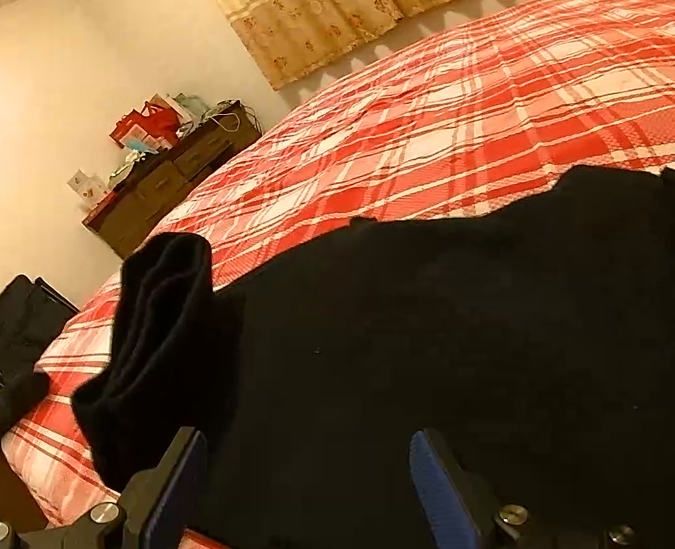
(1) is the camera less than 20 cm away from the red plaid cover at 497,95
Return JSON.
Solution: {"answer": false}
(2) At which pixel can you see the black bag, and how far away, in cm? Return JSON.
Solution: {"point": [17, 323], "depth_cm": 150}
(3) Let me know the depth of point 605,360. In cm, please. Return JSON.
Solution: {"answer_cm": 10}
